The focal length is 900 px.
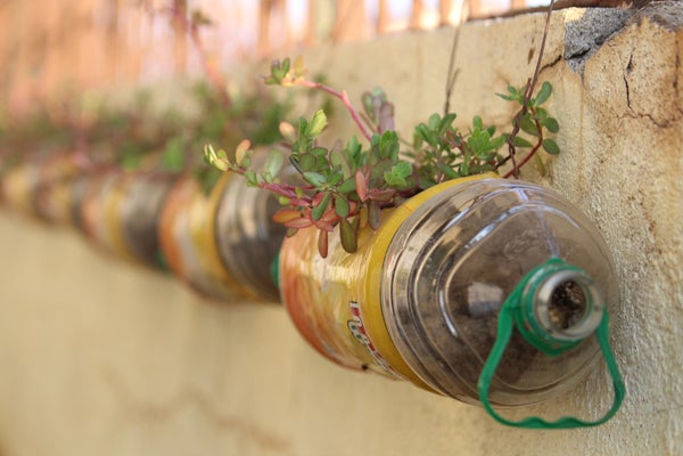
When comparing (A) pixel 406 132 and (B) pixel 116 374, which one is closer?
(A) pixel 406 132

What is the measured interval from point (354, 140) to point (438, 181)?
3.7 inches

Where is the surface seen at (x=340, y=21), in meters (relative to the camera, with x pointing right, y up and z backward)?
(0.00, 0.34, -1.49)

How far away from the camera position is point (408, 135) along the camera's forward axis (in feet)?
3.91

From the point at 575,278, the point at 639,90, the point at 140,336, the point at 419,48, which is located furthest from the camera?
the point at 140,336

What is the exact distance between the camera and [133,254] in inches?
67.6

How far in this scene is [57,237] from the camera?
276 centimetres

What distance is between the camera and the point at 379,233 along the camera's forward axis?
2.73 feet

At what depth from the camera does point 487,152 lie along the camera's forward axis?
0.86 m

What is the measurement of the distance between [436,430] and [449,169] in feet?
1.30

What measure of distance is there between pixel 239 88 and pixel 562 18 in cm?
74

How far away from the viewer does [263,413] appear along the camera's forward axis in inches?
62.3

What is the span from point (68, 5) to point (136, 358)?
1457mm

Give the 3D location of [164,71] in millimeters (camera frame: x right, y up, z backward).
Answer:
(-440, 389, -2244)

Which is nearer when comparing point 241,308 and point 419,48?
point 419,48

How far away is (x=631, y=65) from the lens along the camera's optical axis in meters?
0.81

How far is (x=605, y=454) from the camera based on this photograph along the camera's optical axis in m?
0.82

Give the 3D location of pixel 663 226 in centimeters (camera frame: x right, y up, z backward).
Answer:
(27, 0, -77)

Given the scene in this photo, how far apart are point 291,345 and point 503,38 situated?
69 cm

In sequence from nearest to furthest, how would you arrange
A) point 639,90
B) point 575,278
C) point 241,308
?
point 575,278 < point 639,90 < point 241,308

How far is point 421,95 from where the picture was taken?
117 centimetres

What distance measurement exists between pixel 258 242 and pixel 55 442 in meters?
1.88

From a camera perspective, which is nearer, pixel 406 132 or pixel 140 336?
pixel 406 132
